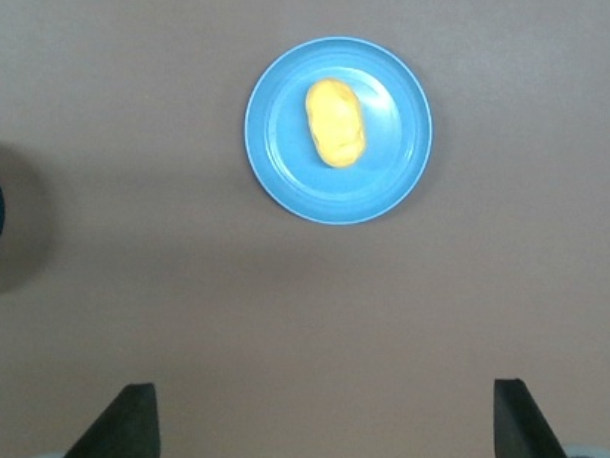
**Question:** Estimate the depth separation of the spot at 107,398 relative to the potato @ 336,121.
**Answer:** 0.151m

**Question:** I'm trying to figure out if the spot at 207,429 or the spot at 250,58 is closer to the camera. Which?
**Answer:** the spot at 250,58

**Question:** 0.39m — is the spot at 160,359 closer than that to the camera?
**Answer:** no

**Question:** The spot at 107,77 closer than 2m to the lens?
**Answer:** yes

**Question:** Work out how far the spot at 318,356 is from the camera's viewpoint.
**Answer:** 0.677m

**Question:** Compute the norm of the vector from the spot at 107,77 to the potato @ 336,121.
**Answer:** 0.261m

